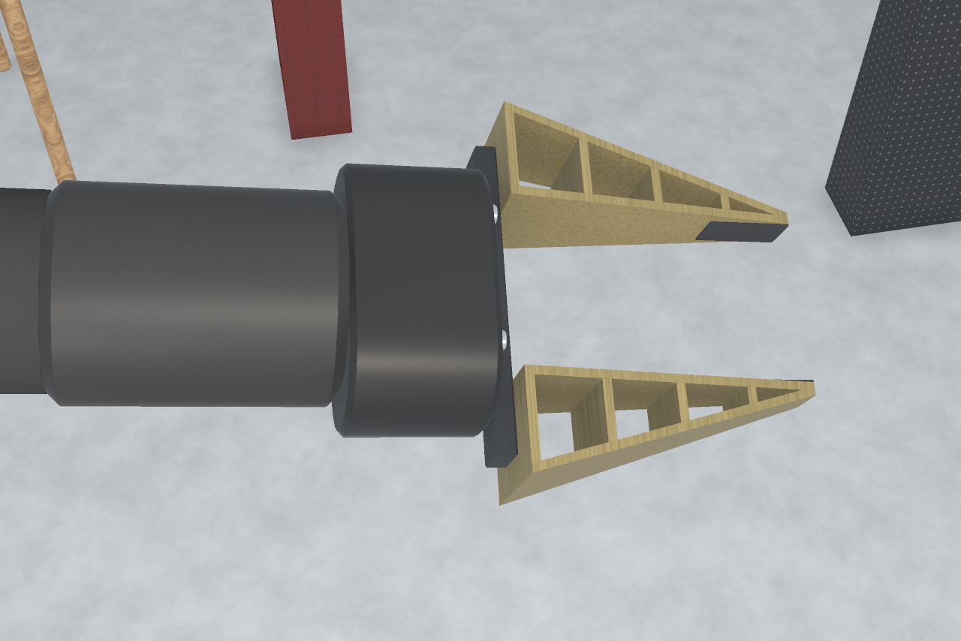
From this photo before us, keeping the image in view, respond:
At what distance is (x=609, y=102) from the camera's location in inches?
84.48

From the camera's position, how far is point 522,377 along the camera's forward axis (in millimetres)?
313

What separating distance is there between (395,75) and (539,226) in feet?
6.194

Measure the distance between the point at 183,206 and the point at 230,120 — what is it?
6.111ft

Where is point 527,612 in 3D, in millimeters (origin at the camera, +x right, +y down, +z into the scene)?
(56, 351, 1529)

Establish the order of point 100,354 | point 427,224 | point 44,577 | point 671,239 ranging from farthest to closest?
1. point 44,577
2. point 671,239
3. point 427,224
4. point 100,354

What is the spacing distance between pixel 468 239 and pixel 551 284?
156.7cm

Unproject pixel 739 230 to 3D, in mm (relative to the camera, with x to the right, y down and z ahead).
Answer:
(73, -25, 356)

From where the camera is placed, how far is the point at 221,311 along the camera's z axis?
0.293 metres

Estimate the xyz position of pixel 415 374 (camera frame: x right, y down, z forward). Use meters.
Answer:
(-0.015, 0.013, 0.302)

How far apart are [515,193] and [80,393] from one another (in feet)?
0.386

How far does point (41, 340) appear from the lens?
0.289 metres

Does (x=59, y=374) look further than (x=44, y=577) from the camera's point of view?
No

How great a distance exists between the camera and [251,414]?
171.5cm

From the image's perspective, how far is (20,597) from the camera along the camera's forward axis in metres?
1.535

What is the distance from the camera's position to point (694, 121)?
6.945ft

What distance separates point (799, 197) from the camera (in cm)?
200.2

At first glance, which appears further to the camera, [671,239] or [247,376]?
[671,239]

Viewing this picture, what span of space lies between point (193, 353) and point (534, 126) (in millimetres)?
110

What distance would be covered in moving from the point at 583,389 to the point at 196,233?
104mm

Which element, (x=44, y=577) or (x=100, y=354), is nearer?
(x=100, y=354)

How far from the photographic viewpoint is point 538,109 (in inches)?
83.95

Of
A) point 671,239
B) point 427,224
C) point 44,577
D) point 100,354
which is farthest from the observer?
point 44,577
